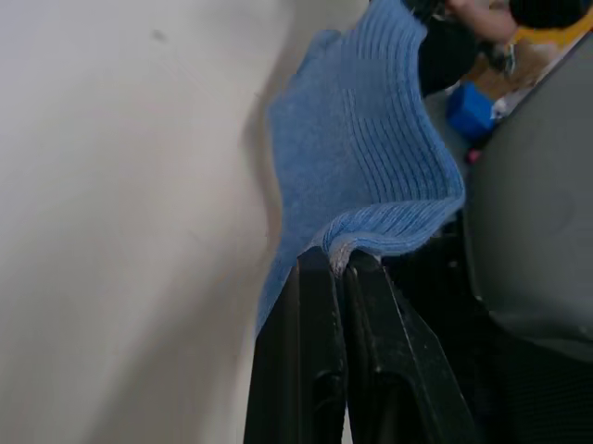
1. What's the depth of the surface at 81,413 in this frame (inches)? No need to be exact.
4 inches.
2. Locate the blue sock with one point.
358,167
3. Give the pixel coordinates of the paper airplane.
No paper airplane in this image.
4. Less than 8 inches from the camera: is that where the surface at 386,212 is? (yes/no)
Yes.
